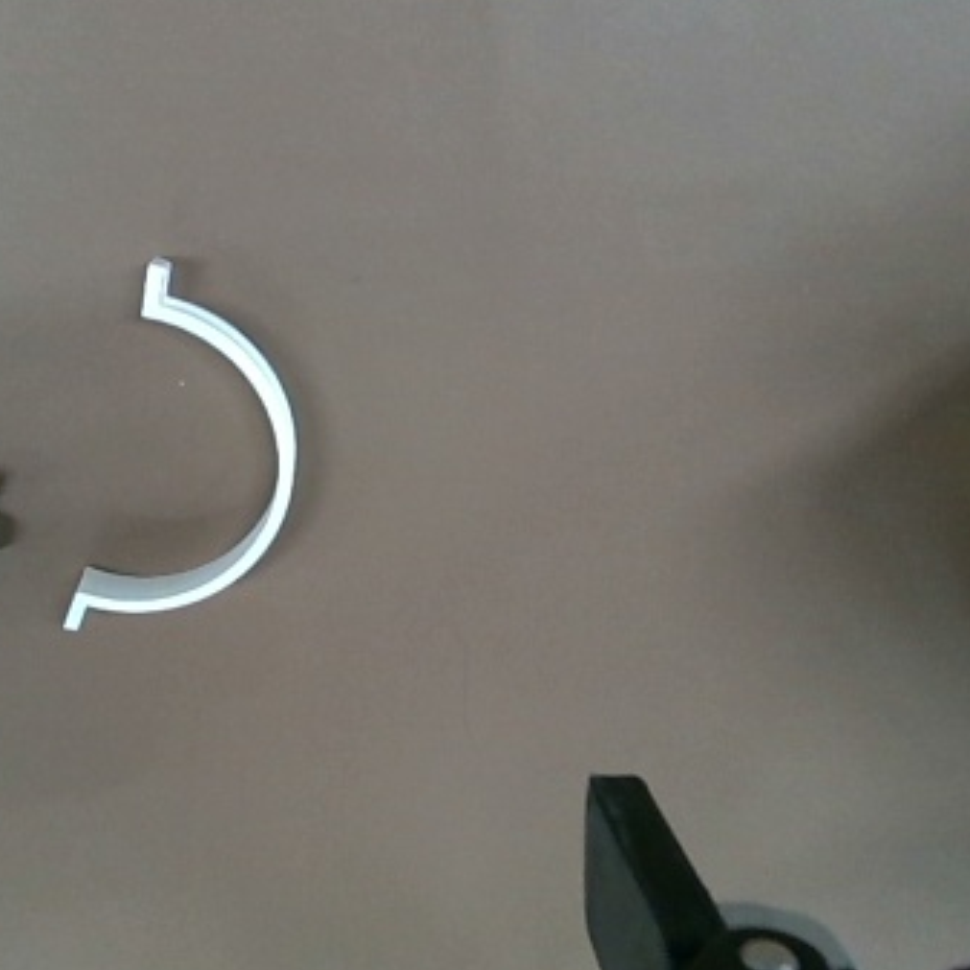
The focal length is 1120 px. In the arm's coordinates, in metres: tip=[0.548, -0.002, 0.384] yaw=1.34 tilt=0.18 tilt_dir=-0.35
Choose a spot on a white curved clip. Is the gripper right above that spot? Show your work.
White curved clip: pixel (105, 588)
Going straight down, the gripper lands at: (328, 298)
Offset right in the picture: about -0.118 m
Offset up in the picture: about -0.146 m
Picture right, in the arm's axes = (cos(yaw), sin(yaw)) = (cos(1.34), sin(1.34)) = (0.229, 0.973)
Picture up, in the arm's axes = (-sin(yaw), cos(yaw)) = (-0.973, 0.229)
Move = offset right * picture right + offset up * picture up = -0.118 * (0.229, 0.973) + (-0.146) * (-0.973, 0.229) = (0.115, -0.148) m
Goal = tip + move = (0.548, -0.002) + (0.115, -0.148) = (0.663, -0.150) m
Distance to move = sqrt(0.115^2 + (-0.148)^2) = 0.187 m
Lined up (within 0.02 m)? 0.187 >= 0.02, so no
